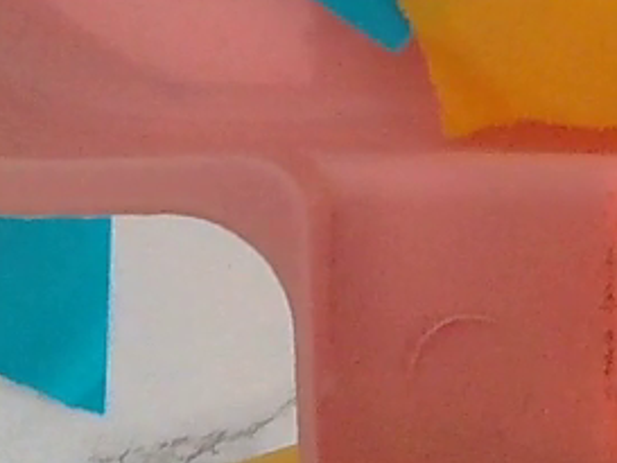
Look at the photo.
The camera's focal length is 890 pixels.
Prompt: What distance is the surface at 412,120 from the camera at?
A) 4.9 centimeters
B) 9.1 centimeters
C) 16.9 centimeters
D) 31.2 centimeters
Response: B) 9.1 centimeters

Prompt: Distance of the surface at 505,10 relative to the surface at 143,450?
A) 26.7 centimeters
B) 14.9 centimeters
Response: B) 14.9 centimeters

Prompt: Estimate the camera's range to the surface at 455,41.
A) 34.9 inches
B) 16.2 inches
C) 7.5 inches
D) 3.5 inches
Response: D) 3.5 inches

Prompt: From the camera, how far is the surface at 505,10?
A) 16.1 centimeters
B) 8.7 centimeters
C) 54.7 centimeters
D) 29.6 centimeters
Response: B) 8.7 centimeters

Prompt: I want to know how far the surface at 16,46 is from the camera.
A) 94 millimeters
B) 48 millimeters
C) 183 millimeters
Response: A) 94 millimeters

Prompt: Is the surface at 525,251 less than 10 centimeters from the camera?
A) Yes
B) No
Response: A) Yes

